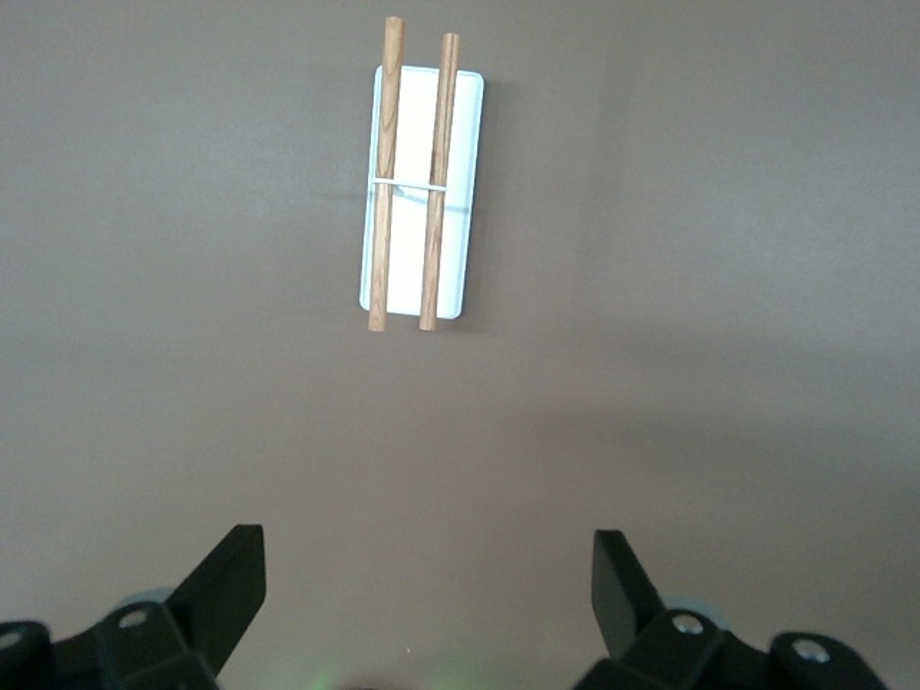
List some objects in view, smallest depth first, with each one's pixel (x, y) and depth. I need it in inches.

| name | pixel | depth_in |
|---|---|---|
| wooden stick | [394, 26] | 16.4 |
| wooden stick | [447, 72] | 17.5 |
| white rectangular tray | [419, 85] | 21.2 |

